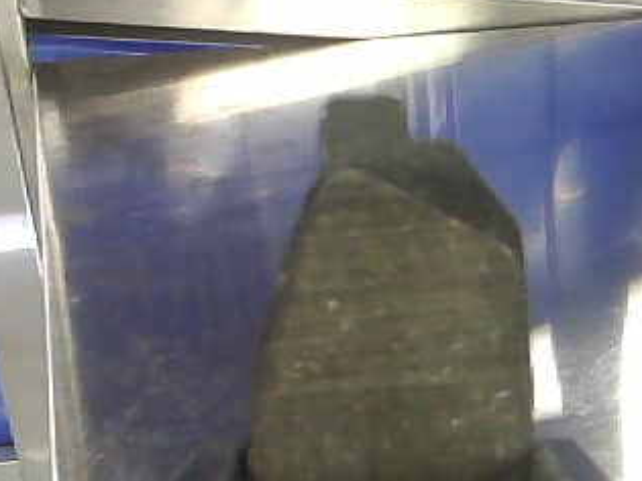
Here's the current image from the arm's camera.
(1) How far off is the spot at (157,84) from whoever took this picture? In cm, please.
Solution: The depth is 64.8 centimetres.
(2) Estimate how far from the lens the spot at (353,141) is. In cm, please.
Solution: 12.3 centimetres from the camera.
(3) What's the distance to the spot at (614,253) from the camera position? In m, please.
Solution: It's roughly 0.531 metres from the lens.
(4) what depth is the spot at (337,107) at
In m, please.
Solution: It's roughly 0.130 metres from the lens.
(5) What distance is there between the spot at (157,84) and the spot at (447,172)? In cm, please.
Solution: approx 54.7 centimetres
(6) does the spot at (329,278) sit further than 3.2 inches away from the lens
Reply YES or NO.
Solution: YES
